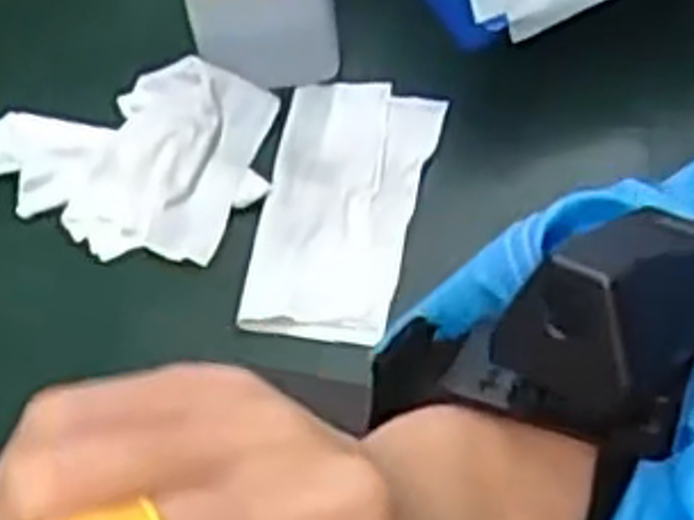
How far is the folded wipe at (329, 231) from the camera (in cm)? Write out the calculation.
Edges: (376, 83), (303, 339)
Physical size: about 9.6 cm
Size in pixels = sqrt((376 - 303)^2 + (339 - 83)^2) = 266 px
Focal length: about 1310 px
Distance from the camera = focal length * physical size / size in pixels = 1310 * 9.6 / 266 = 47.3 cm
